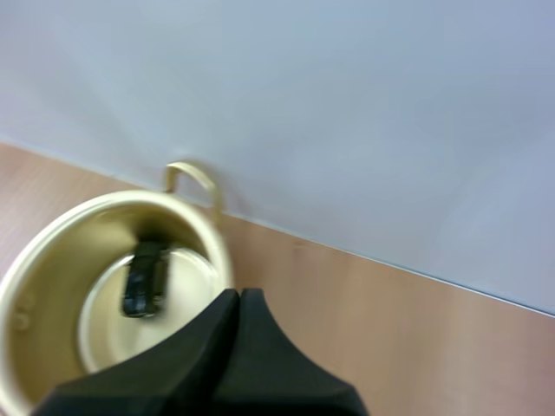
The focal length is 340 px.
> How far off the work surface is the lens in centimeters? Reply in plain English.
The camera is at 28.0 cm.
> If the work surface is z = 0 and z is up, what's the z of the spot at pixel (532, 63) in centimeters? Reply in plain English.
Its height is 20.3 cm.
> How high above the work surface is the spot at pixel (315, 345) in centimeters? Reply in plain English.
It's 0.0 cm up.
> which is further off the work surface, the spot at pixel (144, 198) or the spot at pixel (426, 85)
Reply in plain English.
The spot at pixel (426, 85) is higher.
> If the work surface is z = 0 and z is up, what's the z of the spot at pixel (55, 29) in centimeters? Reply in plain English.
It's 18.5 cm up.
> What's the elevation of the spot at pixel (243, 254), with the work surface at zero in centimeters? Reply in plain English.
It's 0.0 cm up.
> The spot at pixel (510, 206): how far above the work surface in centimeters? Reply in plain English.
Its height is 12.6 cm.
